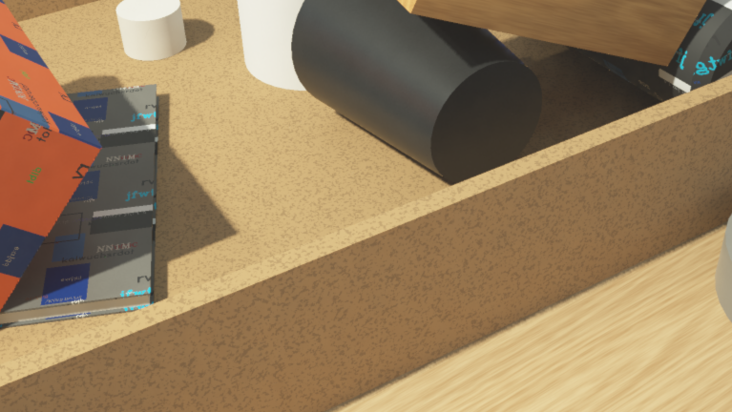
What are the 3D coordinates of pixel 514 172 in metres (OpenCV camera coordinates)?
(0.055, -0.012, 0.359)

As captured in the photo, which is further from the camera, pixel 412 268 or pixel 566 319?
pixel 566 319

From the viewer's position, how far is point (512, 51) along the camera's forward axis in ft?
1.89

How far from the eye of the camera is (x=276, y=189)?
1.564ft

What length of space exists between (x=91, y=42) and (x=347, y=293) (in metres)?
0.34

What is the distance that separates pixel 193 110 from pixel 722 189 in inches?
10.92

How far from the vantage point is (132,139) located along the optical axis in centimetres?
50.0

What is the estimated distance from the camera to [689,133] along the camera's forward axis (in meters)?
0.40

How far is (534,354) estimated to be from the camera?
38.8 centimetres

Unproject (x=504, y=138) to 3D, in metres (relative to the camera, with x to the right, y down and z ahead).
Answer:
(0.063, -0.031, 0.447)

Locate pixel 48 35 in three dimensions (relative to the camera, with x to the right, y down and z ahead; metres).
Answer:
(-0.202, -0.108, 0.615)

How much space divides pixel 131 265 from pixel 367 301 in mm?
126

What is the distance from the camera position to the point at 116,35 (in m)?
0.61

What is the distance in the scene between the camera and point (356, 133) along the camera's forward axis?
51.3 centimetres

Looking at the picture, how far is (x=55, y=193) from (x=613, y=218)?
22.5 cm

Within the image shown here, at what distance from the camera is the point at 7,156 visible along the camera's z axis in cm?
36.5

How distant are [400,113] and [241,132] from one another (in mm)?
117

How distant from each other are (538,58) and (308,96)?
0.14 metres

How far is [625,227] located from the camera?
0.41 meters
